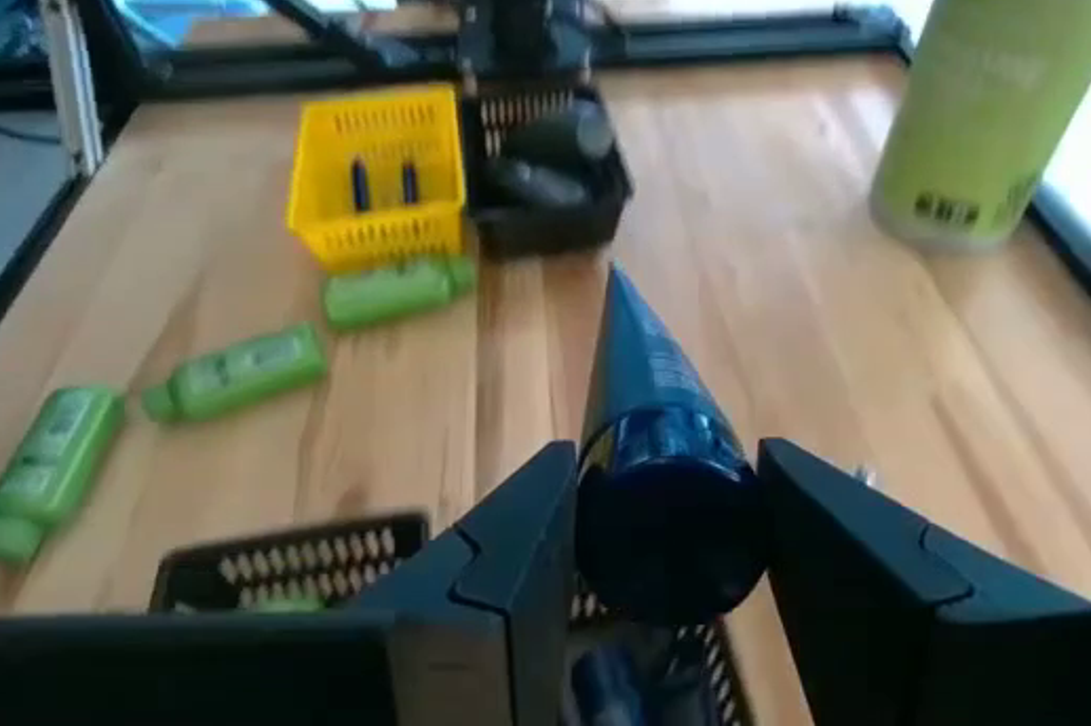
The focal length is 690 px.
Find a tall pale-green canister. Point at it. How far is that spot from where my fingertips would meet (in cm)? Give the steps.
Where the fingertips would meet: pixel (677, 461), depth ≈ 10.9 cm
Tall pale-green canister: pixel (999, 93), depth ≈ 39.6 cm
Ahead = object depth − fingertip depth = 39.6 − 10.9 = 28.7 cm
Right of the fingertips ≈ 21.6 cm
Down from the fingertips ≈ -16.6 cm
Straight-line distance = √(ahead² + right² + down²) = √(28.7² + 21.6² + (-16.6)²) = 39.6 cm
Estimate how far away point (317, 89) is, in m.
0.638
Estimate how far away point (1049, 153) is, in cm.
43.0
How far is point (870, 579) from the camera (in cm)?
6.7
